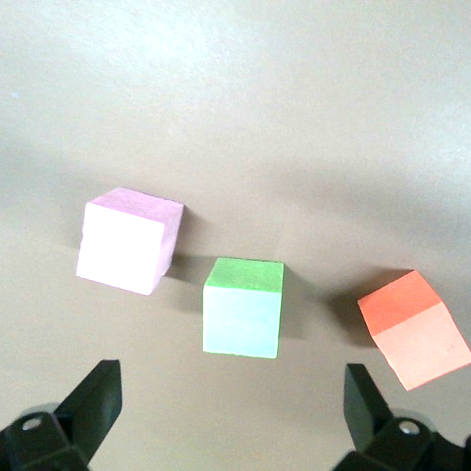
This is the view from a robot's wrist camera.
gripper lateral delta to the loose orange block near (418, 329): 13.6 cm right.
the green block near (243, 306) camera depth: 29.9 cm.
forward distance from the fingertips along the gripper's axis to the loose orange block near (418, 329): 13.1 cm.
